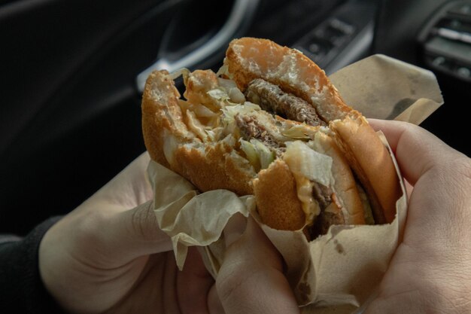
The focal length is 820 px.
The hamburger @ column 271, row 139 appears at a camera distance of 31.4cm.
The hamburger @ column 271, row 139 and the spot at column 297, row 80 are 2.7cm apart.
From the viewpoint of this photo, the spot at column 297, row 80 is 32.4cm away.
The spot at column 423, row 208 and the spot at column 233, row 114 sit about 8.1cm from each other.
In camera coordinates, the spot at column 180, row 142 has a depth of 32.9cm.
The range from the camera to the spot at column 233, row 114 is 32.2cm.
